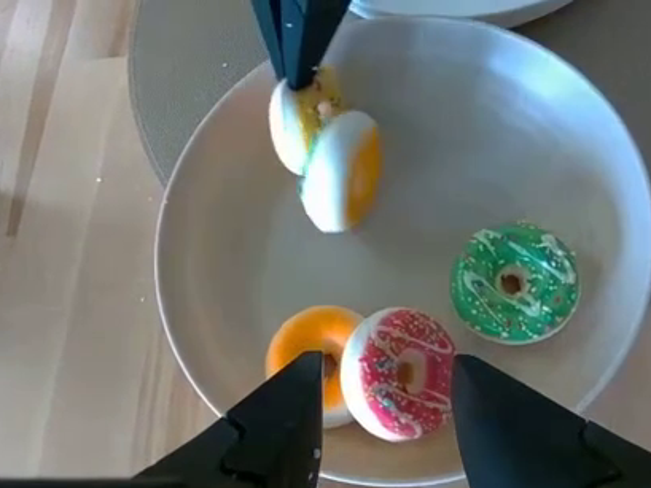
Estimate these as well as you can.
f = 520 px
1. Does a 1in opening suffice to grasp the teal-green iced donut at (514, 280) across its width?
No.
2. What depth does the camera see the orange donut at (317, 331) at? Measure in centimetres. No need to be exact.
Close to 20cm.
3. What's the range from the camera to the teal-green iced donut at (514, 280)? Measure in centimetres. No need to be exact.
The camera is 20cm from the teal-green iced donut at (514, 280).
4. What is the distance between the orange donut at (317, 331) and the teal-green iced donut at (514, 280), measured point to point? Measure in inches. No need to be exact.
3in
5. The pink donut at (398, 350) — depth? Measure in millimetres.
That's 182mm.
